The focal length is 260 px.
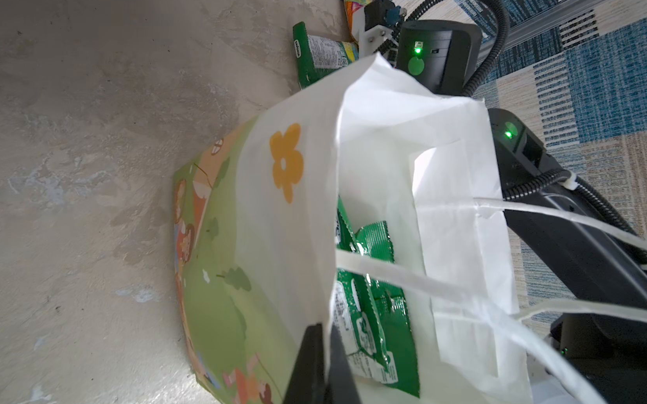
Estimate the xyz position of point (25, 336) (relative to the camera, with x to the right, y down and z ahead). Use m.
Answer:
(-0.240, 0.102, 0.213)

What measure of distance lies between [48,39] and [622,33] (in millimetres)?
971

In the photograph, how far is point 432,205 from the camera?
0.204 metres

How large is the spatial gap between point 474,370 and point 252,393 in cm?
16.1

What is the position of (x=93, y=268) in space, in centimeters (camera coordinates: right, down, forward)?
(-21.2, 5.7, 24.2)

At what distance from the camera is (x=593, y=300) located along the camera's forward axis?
9.62 inches

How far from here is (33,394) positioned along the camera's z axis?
21.4 centimetres

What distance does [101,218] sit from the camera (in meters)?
0.247

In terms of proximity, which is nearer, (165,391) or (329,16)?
(165,391)

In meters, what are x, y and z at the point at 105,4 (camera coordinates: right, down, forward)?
(-0.227, -0.193, 0.261)

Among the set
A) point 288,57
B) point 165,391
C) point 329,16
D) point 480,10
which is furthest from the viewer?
point 480,10

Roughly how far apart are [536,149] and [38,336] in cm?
46.7

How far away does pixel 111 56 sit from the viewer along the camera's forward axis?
0.858ft

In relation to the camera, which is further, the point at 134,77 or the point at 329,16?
the point at 329,16

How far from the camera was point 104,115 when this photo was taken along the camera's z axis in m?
0.255

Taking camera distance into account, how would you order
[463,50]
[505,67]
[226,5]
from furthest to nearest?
1. [505,67]
2. [226,5]
3. [463,50]

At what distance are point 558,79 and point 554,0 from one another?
16.8cm

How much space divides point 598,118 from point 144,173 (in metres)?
0.877

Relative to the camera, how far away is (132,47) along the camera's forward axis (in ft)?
0.898

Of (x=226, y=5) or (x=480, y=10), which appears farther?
(x=480, y=10)

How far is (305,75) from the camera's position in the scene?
396 mm

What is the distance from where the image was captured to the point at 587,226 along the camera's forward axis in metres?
0.229

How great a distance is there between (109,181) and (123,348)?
150mm
